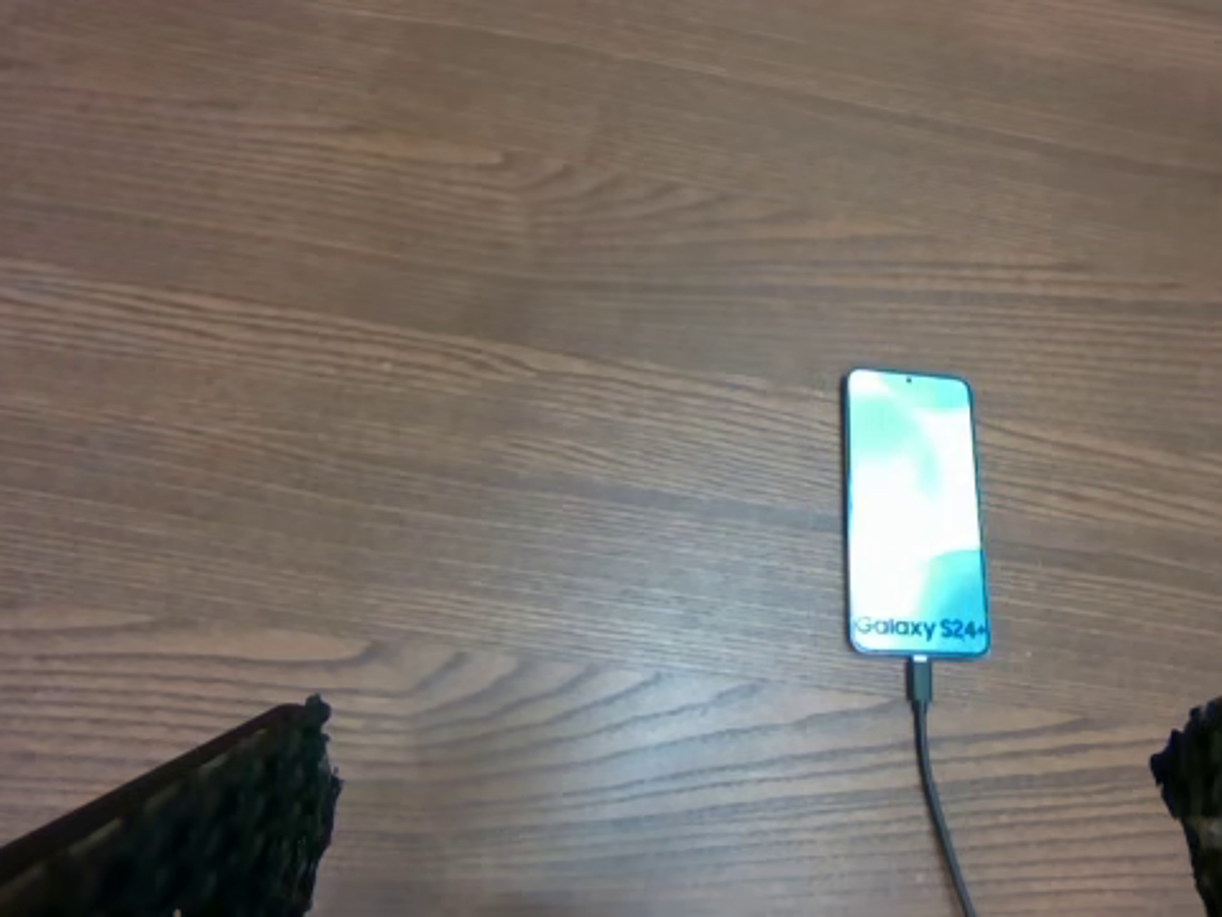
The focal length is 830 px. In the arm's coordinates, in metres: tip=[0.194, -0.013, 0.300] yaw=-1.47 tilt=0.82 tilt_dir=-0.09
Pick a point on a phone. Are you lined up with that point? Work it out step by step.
Phone: at (915, 556)
Where the gripper would land if lowered straight down: (588, 757)
Offset right in the image ≈ 0.165 m
Offset up in the image ≈ 0.103 m
Image right, in the arm's axes = (cos(yaw), sin(yaw)) = (cos(-1.47), sin(-1.47)) = (0.101, -0.995)
Image up, in the arm's axes = (-sin(yaw), cos(yaw)) = (0.995, 0.101)
Move = offset right * image right + offset up * image up = 0.165 * (0.101, -0.995) + 0.103 * (0.995, 0.101) = (0.119, -0.154) m
Target = tip + move = (0.194, -0.013) + (0.119, -0.154) = (0.313, -0.167) m
Distance to move = sqrt(0.119^2 + (-0.154)^2) = 0.195 m
Lined up (within 0.02 m)? 0.195 >= 0.02, so no
